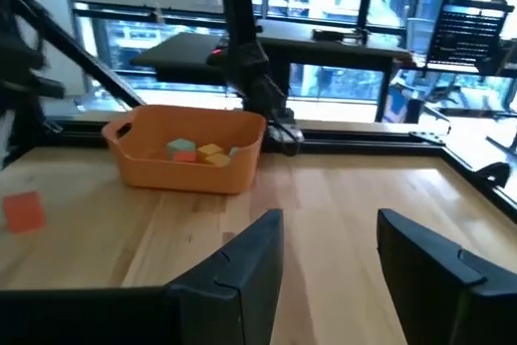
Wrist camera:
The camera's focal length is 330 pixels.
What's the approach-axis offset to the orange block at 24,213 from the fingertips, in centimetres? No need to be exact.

21cm

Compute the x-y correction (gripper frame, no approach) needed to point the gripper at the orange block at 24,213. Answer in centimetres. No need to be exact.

31cm left, 11cm down

